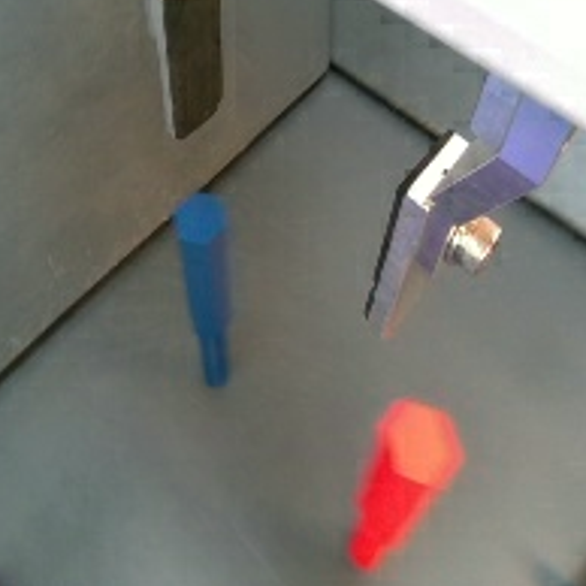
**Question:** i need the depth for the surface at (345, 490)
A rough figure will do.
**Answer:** 25 centimetres

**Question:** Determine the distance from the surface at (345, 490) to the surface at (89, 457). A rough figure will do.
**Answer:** 14 centimetres

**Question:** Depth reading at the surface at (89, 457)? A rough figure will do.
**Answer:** 25 centimetres

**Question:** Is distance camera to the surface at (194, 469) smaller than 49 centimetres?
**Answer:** yes

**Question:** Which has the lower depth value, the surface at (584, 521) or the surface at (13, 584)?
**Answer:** the surface at (13, 584)

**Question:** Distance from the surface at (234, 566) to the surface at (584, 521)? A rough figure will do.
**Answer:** 18 centimetres

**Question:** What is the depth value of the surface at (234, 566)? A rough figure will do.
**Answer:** 23 centimetres

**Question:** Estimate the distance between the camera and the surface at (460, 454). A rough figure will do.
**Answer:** 26 centimetres

